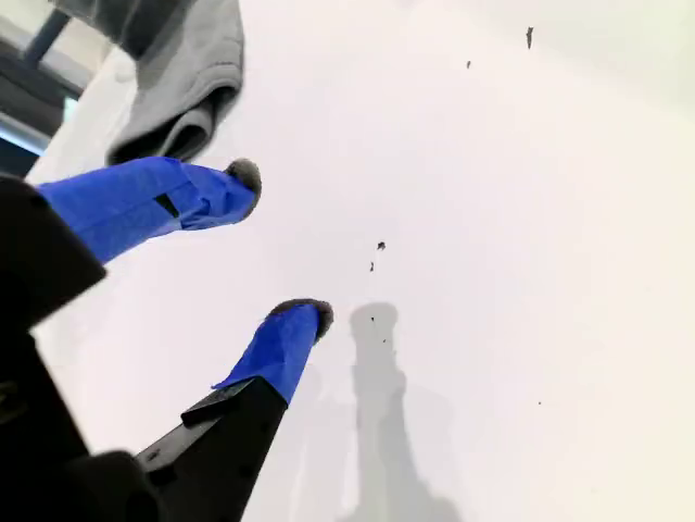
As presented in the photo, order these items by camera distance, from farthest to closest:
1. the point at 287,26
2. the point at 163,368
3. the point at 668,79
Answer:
the point at 287,26 → the point at 163,368 → the point at 668,79

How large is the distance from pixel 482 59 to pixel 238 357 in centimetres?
16.0

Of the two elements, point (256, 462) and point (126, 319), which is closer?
point (256, 462)

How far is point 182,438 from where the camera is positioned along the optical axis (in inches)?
3.39

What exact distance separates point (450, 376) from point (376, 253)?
2.35 inches

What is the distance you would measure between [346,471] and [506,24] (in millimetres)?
172

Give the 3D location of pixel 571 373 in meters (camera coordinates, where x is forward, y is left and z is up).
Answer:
(0.128, -0.057, -0.029)

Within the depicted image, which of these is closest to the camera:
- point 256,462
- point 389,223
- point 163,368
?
point 256,462

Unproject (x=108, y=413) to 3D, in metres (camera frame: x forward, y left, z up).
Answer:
(0.274, 0.135, -0.085)

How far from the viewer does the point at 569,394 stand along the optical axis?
127mm

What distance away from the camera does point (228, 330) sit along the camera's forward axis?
231 millimetres

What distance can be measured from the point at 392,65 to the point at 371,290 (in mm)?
113

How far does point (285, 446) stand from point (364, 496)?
0.041 m

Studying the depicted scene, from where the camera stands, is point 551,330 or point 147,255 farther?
point 147,255

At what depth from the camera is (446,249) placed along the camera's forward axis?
0.170 metres

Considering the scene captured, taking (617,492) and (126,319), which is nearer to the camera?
(617,492)

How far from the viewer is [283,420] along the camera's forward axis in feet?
0.612

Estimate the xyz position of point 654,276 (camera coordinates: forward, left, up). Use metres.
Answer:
(0.125, -0.077, -0.004)

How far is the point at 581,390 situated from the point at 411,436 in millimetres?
52

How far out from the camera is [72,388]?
31.9 centimetres

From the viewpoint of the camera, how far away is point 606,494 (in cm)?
11.3

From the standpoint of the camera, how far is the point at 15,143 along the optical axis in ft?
4.822

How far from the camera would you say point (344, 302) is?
0.191 m
